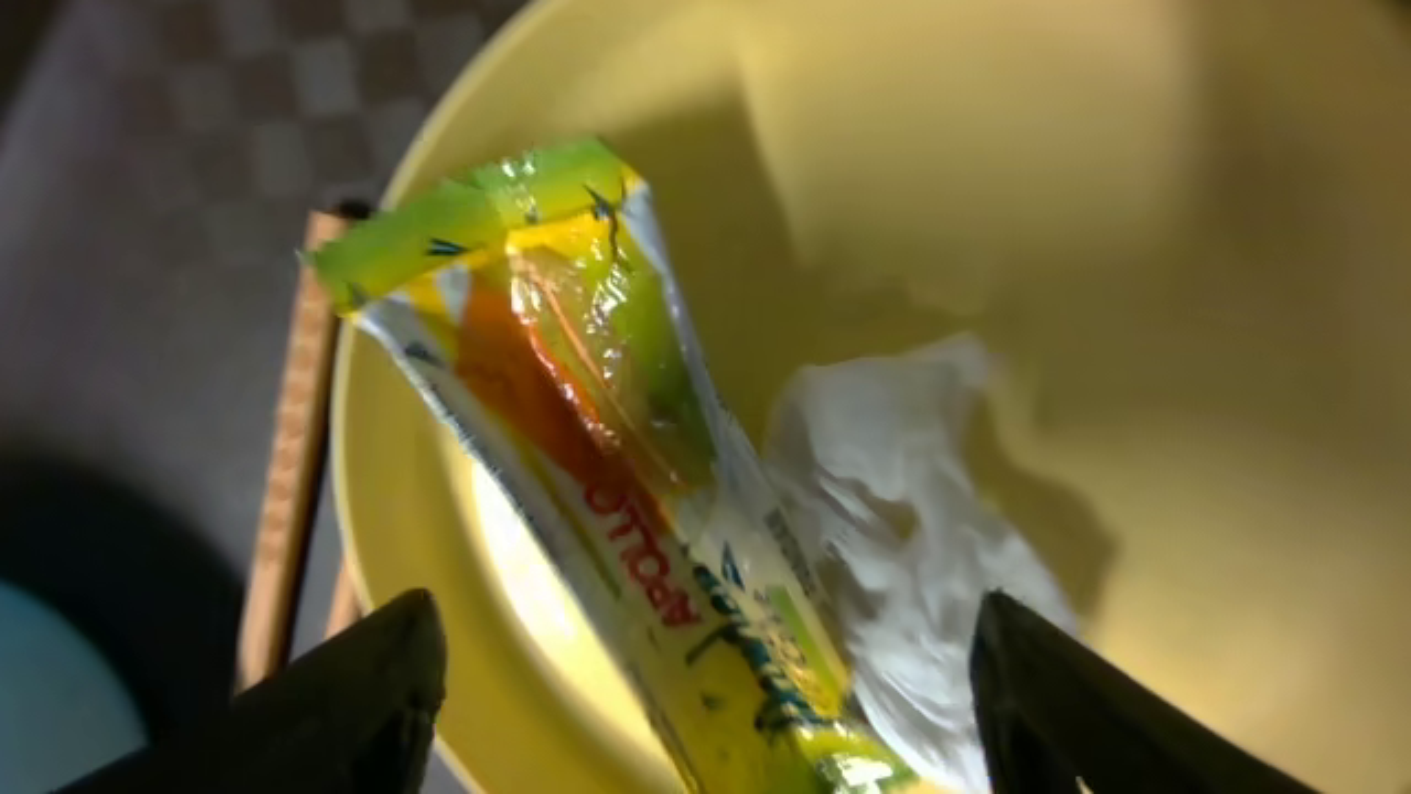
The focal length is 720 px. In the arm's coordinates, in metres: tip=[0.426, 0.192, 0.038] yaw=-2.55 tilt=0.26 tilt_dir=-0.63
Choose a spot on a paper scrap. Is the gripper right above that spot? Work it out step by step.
Paper scrap: pixel (905, 497)
Where the gripper would land: (711, 581)
Error right in the image ≈ 0.031 m
Error up in the image ≈ 0.015 m
Image right, in the arm's axes = (cos(yaw), sin(yaw)) = (cos(-2.55), sin(-2.55)) = (-0.830, -0.558)
Image up, in the arm's axes = (-sin(yaw), cos(yaw)) = (0.558, -0.830)
Move = error right × image right + error up × image up = 0.031 × (-0.830, -0.558) + 0.015 × (0.558, -0.830) = (-0.017, -0.030) m
Goal = tip + move = (0.426, 0.192) + (-0.017, -0.030) = (0.409, 0.162) m
Distance to move = √((-0.017)² + (-0.030)²) = 0.034 m
Lined up (within 0.02 m)? 0.034 ≥ 0.02, so no
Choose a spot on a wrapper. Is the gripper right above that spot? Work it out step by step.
Wrapper: pixel (585, 420)
Where the gripper would land: (711, 581)
Error right in the image ≈ -0.020 m
Error up in the image ≈ 0.026 m
Image right, in the arm's axes = (cos(yaw), sin(yaw)) = (cos(-2.55), sin(-2.55)) = (-0.830, -0.558)
Image up, in the arm's axes = (-sin(yaw), cos(yaw)) = (0.558, -0.830)
Move = error right × image right + error up × image up = -0.020 × (-0.830, -0.558) + 0.026 × (0.558, -0.830) = (0.031, -0.010) m
Goal = tip + move = (0.426, 0.192) + (0.031, -0.010) = (0.457, 0.182) m
Distance to move = √(0.031² + (-0.010)²) = 0.033 m
Lined up (within 0.02 m)? 0.033 ≥ 0.02, so no
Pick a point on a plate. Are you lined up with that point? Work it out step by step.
Plate: pixel (993, 177)
Where the gripper would land: (711, 581)
Error right in the image ≈ 0.043 m
Error up in the image ≈ 0.065 m
Image right, in the arm's axes = (cos(yaw), sin(yaw)) = (cos(-2.55), sin(-2.55)) = (-0.830, -0.558)
Image up, in the arm's axes = (-sin(yaw), cos(yaw)) = (0.558, -0.830)
Move = error right × image right + error up × image up = 0.043 × (-0.830, -0.558) + 0.065 × (0.558, -0.830) = (0.001, -0.078) m
Goal = tip + move = (0.426, 0.192) + (0.001, -0.078) = (0.427, 0.114) m
Distance to move = √(0.001² + (-0.078)²) = 0.078 m
Lined up (within 0.02 m)? 0.078 ≥ 0.02, so no
